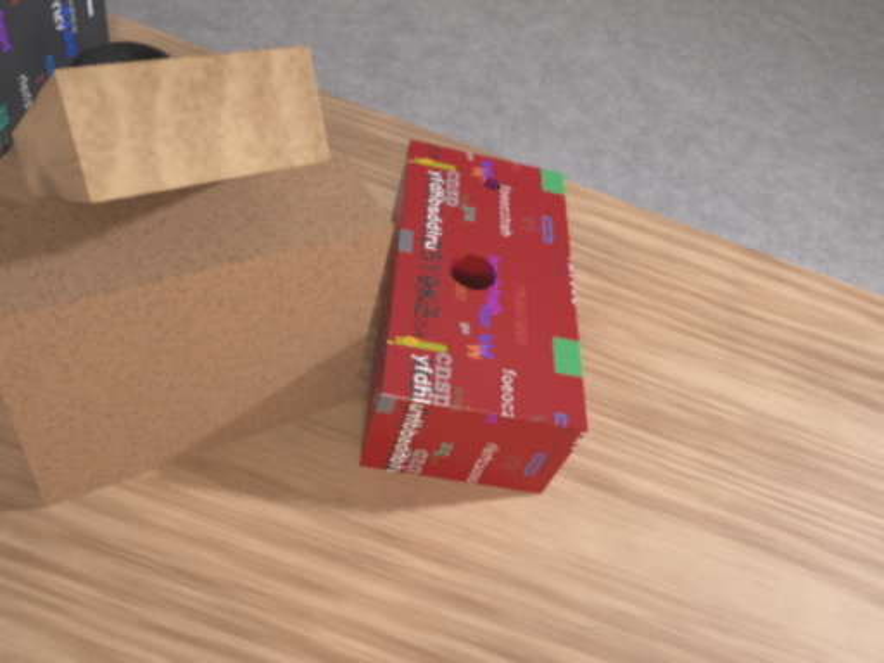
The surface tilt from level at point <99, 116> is 49°.
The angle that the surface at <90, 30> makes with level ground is 90°.
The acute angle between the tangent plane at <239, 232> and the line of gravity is 90°.
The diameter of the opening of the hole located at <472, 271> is 24 millimeters.
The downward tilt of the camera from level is 49°.
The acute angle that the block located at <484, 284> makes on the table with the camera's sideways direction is 87°.
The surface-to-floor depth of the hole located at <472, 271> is 20 millimeters.
